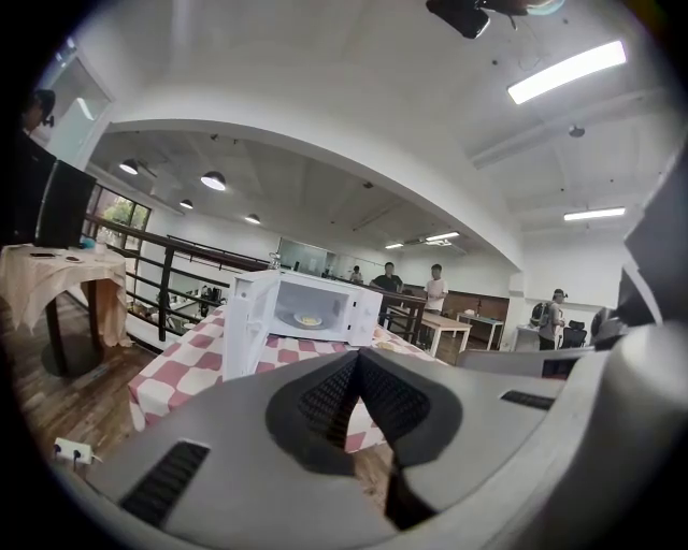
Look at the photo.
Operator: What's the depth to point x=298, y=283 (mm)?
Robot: 589
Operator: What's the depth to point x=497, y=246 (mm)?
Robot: 2250
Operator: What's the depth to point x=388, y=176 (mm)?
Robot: 1508
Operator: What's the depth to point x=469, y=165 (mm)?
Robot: 1906
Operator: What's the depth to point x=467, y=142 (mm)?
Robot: 1684
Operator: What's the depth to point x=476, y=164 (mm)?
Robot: 1914
